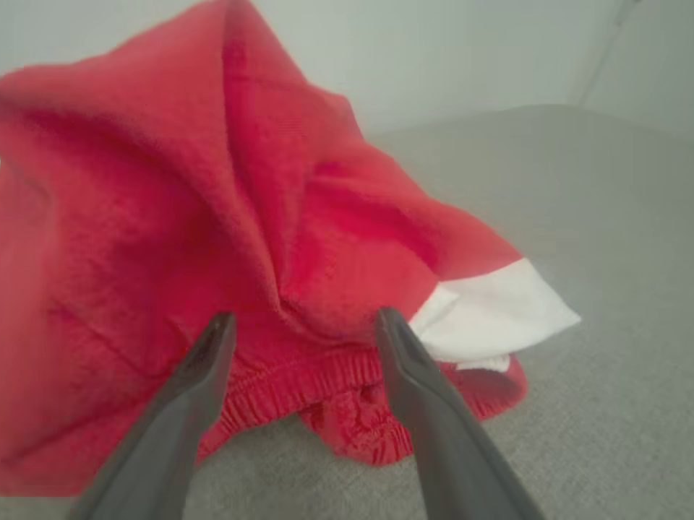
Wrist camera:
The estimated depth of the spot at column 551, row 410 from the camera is 15.8 centimeters.
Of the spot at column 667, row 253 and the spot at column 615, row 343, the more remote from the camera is the spot at column 667, row 253.
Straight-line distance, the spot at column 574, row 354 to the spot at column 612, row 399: 2.5 centimeters.
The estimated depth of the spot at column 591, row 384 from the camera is 17.5 centimeters.
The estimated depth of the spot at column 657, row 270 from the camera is 27.3 centimeters.
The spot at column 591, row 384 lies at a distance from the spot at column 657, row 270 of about 15.1 centimeters.
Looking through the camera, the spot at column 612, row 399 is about 17.0 centimeters away.
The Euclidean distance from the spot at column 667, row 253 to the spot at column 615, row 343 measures 14.2 centimeters.
